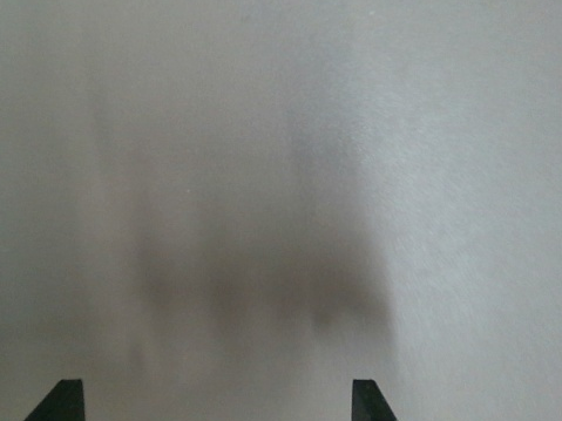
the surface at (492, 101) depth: 19.1 centimeters.
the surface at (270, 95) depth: 19.7 centimeters.
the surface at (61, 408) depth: 12.8 centimeters.
